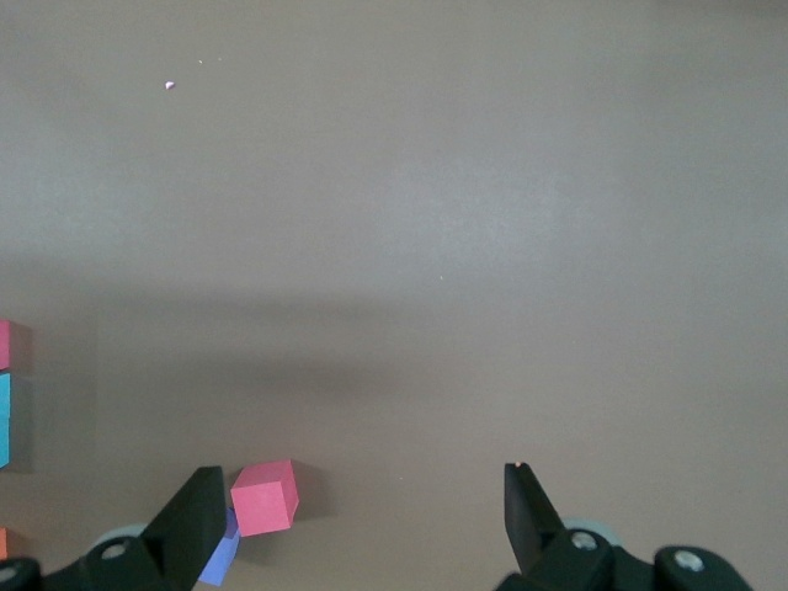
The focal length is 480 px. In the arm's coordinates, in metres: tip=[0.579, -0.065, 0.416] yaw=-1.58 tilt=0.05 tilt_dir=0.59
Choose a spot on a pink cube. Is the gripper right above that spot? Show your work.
Pink cube: pixel (264, 493)
Where the gripper would land: (393, 319)
Gap right in the image ≈ -0.150 m
Gap up in the image ≈ -0.190 m
Image right, in the arm's axes = (cos(yaw), sin(yaw)) = (cos(-1.58), sin(-1.58)) = (-0.009, -1.000)
Image up, in the arm's axes = (-sin(yaw), cos(yaw)) = (1.000, -0.009)
Move = gap right × image right + gap up × image up = -0.150 × (-0.009, -1.000) + (-0.190) × (1.000, -0.009) = (-0.189, 0.152) m
Target = tip + move = (0.579, -0.065) + (-0.189, 0.152) = (0.390, 0.087) m
Distance to move = √((-0.189)² + 0.152²) = 0.243 m
Lined up (within 0.02 m)? 0.243 ≥ 0.02, so no
